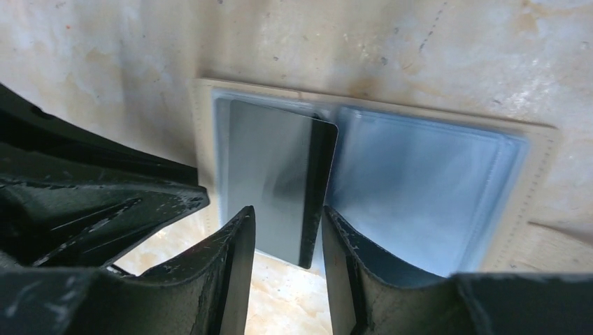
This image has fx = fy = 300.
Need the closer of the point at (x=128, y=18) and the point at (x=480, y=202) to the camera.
point at (x=480, y=202)

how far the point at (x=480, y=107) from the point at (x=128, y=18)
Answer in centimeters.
17.5

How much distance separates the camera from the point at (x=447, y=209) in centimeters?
13.6

